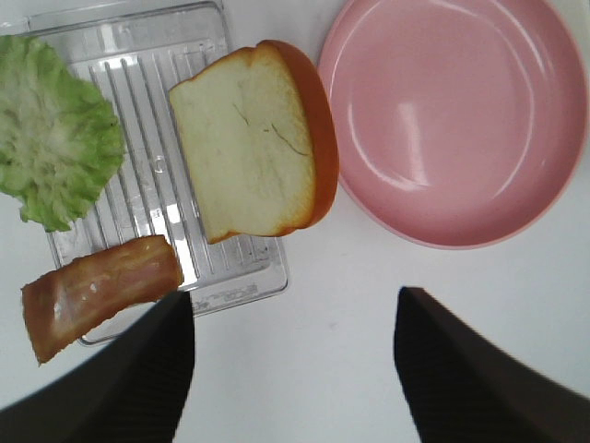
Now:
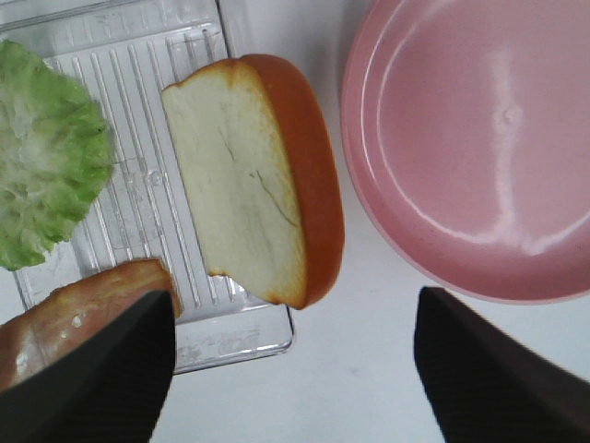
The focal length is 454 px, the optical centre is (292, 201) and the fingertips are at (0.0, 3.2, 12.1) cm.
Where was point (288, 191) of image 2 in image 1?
[301, 130]
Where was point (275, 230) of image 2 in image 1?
[287, 167]
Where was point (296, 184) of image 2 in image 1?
[308, 123]
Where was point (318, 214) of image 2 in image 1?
[323, 145]
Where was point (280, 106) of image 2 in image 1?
[295, 70]
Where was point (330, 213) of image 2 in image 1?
[330, 146]
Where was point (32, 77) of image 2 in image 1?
[58, 78]
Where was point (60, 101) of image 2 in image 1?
[79, 100]
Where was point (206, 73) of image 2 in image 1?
[224, 62]
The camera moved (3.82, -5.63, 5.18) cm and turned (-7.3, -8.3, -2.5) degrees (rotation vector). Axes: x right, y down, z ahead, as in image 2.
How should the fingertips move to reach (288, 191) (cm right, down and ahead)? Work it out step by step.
Match in image 1: (301, 130)
Lens distortion: small
Corrected for the turn = (301, 130) rotated by (7.3, 8.3, 2.5) degrees = (373, 70)
Disparity in y = 70 − 191 = -121 px
Pixels from centre = 70 − 201 = -131 px
Depth = (focal length × move down − pixels from centre × move ahead) ÷ disparity = (454 × (-5.63) − (-131) × 5.18) ÷ (-121) = (-2556.02 − (-678.58)) ÷ (-121) = -1877.44 ÷ (-121) = 15.5 cm
Right of the camera = (x − centre x) × depth ÷ focal length = (288 − 292) × 15.5 ÷ 454 = -0.1 cm
Down from the camera = (y − centre y) × depth ÷ focal length = (191 − 201) × 15.5 ÷ 454 = -0.3 cm
Offset = (right, down, depth) − fingertips = (-0.1, -0.3, 15.5) − (0.0, 3.2, 12.1) = (-0.1, -3.5, 3.4) cm
Between the fingers? no
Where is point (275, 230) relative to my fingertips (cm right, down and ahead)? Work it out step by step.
Match in image 1: (287, 167)
Lens distortion: small
Corrected for the turn = (287, 167) rotated by (7.3, 8.3, 2.5) degrees = (357, 109)
Disparity in y = 109 − 230 = -121 px
Pixels from centre = 109 − 201 = -92 px
Depth = (focal length × move down − pixels from centre × move ahead) ÷ disparity = (454 × (-5.63) − (-92) × 5.18) ÷ (-121) = (-2556.02 − (-476.56)) ÷ (-121) = -2079.46 ÷ (-121) = 17.2 cm
Right of the camera = (x − centre x) × depth ÷ focal length = (275 − 292) × 17.2 ÷ 454 = -0.6 cm
Down from the camera = (y − centre y) × depth ÷ focal length = (230 − 201) × 17.2 ÷ 454 = 1.1 cm
Offset = (right, down, depth) − fingertips = (-0.6, 1.1, 17.2) − (0.0, 3.2, 12.1) = (-0.6, -2.1, 5.1) cm
Between the fingers? no
